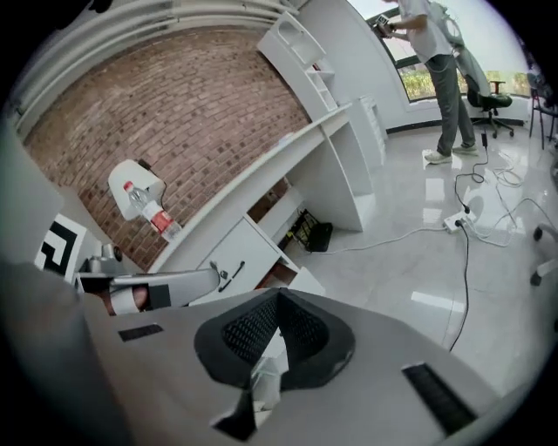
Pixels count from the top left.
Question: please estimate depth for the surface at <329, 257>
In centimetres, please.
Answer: 83.6cm

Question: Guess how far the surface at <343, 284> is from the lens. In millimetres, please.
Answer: 649mm

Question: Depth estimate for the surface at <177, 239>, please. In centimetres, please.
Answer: 22.7cm

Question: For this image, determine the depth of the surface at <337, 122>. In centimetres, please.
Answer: 54.2cm

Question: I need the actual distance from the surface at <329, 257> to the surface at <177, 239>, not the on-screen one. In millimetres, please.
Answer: 837mm

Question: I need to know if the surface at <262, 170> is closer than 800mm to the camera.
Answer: yes

